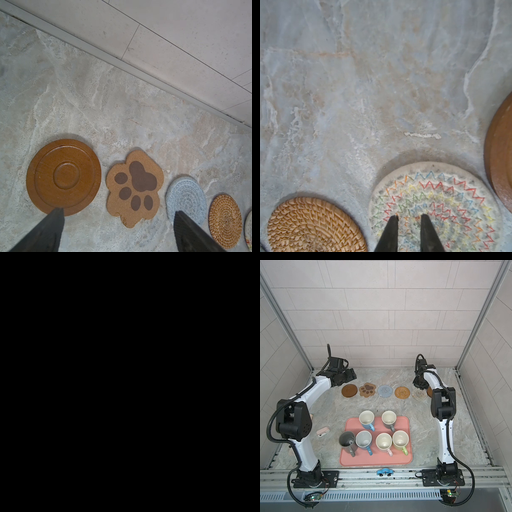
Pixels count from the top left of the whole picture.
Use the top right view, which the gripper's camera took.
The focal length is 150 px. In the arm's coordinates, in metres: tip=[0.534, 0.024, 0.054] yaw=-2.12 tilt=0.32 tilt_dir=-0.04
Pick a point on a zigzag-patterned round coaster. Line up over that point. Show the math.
Zigzag-patterned round coaster: pixel (436, 207)
Going straight down, the gripper lands at: (413, 198)
Offset right in the picture ≈ 0.018 m
Offset up in the picture ≈ -0.007 m
Picture right, in the arm's axes = (cos(yaw), sin(yaw)) = (cos(-2.12), sin(-2.12)) = (-0.522, -0.853)
Picture up, in the arm's axes = (-sin(yaw), cos(yaw)) = (0.853, -0.522)
Move = offset right * picture right + offset up * picture up = 0.018 * (-0.522, -0.853) + (-0.007) * (0.853, -0.522) = (-0.015, -0.012) m
Target = tip + move = (0.534, 0.024) + (-0.015, -0.012) = (0.519, 0.012) m
Length of the move = sqrt((-0.015)^2 + (-0.012)^2) = 0.019 m
Lined up before moving (within 0.02 m)? 0.019 < 0.02, so yes
